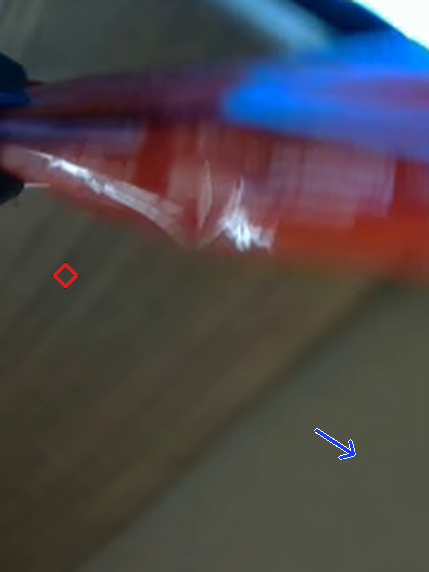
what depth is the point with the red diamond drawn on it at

About 26.2 centimeters.

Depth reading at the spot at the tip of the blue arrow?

About 27.5 centimeters.

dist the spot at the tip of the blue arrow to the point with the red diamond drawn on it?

About 11.4 centimeters.

